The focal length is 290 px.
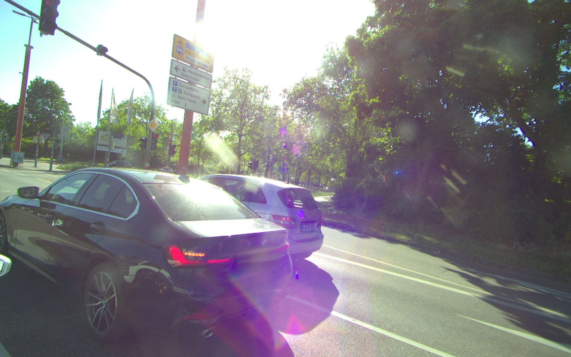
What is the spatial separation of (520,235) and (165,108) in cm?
4078

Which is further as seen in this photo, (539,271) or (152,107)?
(152,107)

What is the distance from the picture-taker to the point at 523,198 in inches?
473

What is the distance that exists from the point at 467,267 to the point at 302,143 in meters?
22.6

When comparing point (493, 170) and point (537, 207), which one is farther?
point (493, 170)

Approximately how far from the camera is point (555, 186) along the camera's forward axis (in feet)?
47.1

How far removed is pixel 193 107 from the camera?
13234 millimetres

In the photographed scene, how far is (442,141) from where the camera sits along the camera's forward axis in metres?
11.5

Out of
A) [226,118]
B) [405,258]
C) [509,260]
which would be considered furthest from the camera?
[226,118]

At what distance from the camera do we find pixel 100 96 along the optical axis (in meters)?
33.1

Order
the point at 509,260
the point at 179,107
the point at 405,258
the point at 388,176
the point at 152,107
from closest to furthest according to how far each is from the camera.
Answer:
1. the point at 405,258
2. the point at 509,260
3. the point at 179,107
4. the point at 388,176
5. the point at 152,107

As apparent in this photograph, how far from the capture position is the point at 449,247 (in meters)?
10.3

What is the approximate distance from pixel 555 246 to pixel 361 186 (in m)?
8.54

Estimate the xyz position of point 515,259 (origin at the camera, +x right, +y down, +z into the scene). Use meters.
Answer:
(7.22, 2.21, 9.26)

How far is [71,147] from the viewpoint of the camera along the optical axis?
58.7 meters

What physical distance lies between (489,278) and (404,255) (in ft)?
6.82

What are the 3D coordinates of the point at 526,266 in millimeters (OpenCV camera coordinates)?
(6934, 2218, 8485)

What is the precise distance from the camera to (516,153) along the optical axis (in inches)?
439

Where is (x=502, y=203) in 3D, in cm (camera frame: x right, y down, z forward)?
(883, 66, 1204)

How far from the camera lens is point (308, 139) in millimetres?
32030

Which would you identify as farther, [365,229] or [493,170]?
[493,170]

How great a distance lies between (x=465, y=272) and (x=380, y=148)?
7.85 m

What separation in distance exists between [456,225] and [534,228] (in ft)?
8.08
